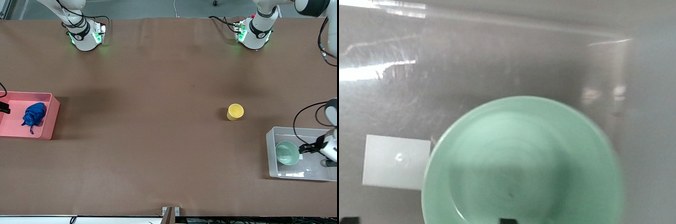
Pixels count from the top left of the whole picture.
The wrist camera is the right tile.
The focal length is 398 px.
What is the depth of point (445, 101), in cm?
27.5
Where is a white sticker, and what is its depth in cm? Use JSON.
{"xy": [395, 160], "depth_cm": 27.7}
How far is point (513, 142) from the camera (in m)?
0.278
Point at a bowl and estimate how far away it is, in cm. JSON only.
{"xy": [525, 191], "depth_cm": 28.2}
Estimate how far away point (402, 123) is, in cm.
27.5
